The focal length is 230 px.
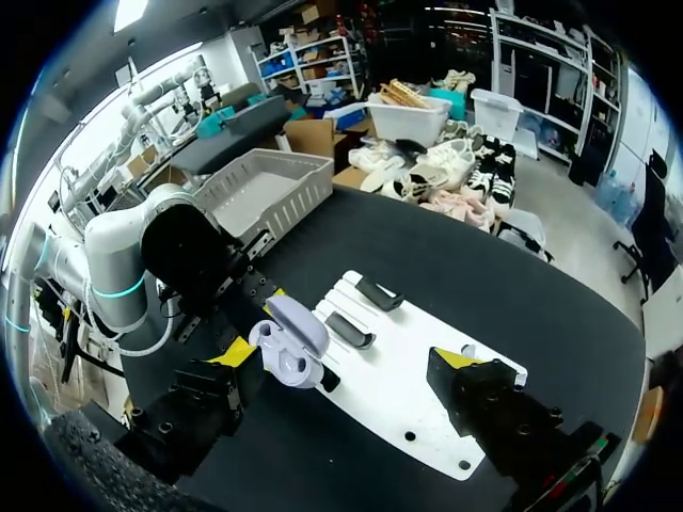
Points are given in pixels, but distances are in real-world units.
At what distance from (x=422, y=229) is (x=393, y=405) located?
0.917 feet

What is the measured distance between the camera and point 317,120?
1270 mm

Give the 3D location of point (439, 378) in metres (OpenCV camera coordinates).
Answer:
(0.043, 0.051, 0.089)

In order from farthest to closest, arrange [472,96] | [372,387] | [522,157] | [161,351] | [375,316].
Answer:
[522,157]
[472,96]
[161,351]
[375,316]
[372,387]

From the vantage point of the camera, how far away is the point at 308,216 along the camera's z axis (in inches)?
17.59

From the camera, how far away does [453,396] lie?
72mm

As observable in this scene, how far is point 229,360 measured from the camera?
0.258ft

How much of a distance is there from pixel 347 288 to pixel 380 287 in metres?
0.05

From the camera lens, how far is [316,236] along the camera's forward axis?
40.8 centimetres

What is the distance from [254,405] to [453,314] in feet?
0.98

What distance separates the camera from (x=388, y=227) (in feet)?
1.26

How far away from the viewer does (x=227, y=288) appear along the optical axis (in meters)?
0.17

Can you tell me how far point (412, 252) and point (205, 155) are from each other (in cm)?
135.5

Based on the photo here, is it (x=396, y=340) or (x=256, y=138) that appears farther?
(x=256, y=138)

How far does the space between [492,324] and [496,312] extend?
0.071 feet

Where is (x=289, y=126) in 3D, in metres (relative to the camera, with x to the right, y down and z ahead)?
(-0.417, -1.045, 1.389)

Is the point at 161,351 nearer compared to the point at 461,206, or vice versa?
the point at 161,351

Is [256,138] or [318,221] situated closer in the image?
[318,221]

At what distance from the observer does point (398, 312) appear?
28.5cm

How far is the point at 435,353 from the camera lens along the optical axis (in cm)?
9.7

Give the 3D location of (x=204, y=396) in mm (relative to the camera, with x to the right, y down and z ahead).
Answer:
(-46, 42, 54)

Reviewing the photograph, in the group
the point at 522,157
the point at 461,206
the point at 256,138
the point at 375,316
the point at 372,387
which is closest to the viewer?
the point at 372,387

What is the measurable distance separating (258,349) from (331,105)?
357.8 centimetres
